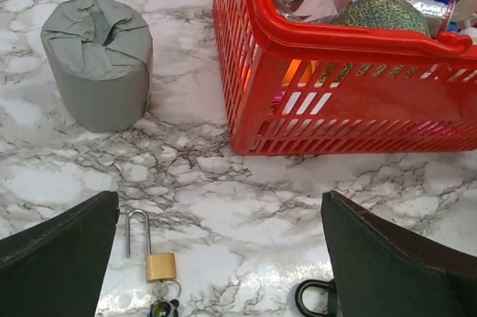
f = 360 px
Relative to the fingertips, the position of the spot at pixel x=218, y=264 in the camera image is lower.
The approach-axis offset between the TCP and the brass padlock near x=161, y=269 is 2.4 in.
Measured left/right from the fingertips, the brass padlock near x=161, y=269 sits 2.6 in to the left.
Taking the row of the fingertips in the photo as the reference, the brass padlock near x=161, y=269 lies below it.
